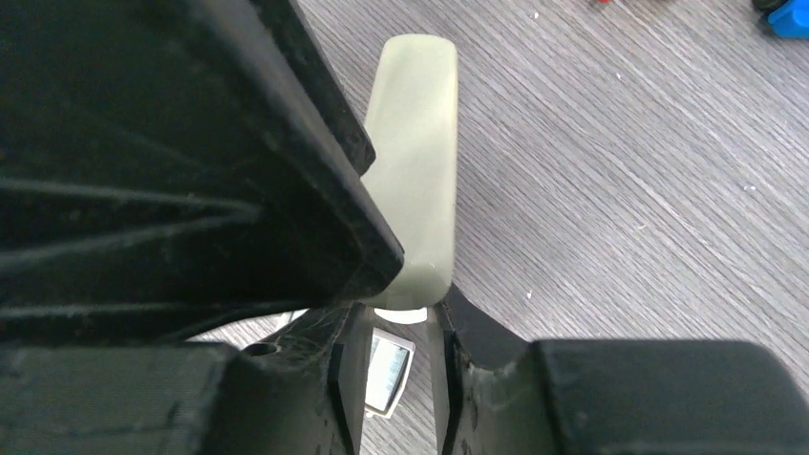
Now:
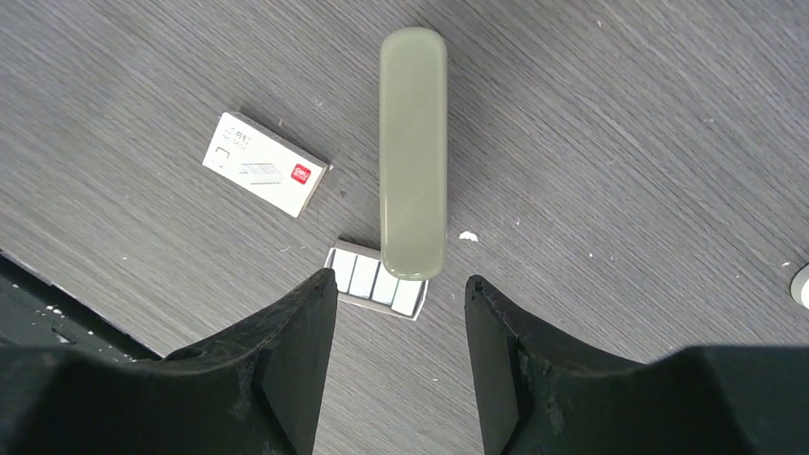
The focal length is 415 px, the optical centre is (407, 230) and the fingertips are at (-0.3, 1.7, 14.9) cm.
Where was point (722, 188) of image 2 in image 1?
[778, 271]
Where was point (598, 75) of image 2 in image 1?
[620, 129]
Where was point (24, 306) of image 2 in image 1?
out of view
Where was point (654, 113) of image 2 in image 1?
[687, 174]
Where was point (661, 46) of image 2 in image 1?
[687, 104]
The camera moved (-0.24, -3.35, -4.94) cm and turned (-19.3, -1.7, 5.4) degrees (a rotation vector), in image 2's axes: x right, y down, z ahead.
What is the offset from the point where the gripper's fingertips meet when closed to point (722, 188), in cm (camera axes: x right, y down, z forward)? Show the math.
In image 1: (778, 271)
Lens distortion: small
Without the rotation = (778, 271) rotated by (19.3, 1.7, -5.4) degrees = (812, 90)
Shift in y = 90 - 188 = -98 px
Pixels from centre = 90 - 230 = -140 px
Depth = (focal length * move down - pixels from centre * move ahead) / shift = (415 * (-3.35) - (-140) * (-4.94)) / (-98) = (-1390.25 - 691.6) / (-98) = -2081.85 / (-98) = 21.2 cm
Right of the camera ≈ 16.3 cm
Down from the camera ≈ -2.2 cm
From the fingertips = (right, down, depth) - fingertips = (16.3, -2.2, 21.2) - (-0.3, 1.7, 14.9) = (16.6, -3.9, 6.3) cm
Between the fingers? no
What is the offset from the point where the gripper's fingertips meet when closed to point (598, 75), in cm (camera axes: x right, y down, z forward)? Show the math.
In image 1: (620, 129)
Lens distortion: small
Without the rotation = (620, 129) rotated by (19.3, 1.7, -5.4) degrees = (654, -69)
Shift in y = -69 - 75 = -144 px
Pixels from centre = -69 - 230 = -299 px
Depth = (focal length * move down - pixels from centre * move ahead) / shift = (415 * (-3.35) - (-299) * (-4.94)) / (-144) = (-1390.25 - 1477.06) / (-144) = -2867.31 / (-144) = 19.9 cm
Right of the camera ≈ 9.3 cm
Down from the camera ≈ -7.5 cm
From the fingertips = (right, down, depth) - fingertips = (9.3, -7.5, 19.9) - (-0.3, 1.7, 14.9) = (9.6, -9.2, 5.0) cm
Between the fingers? no
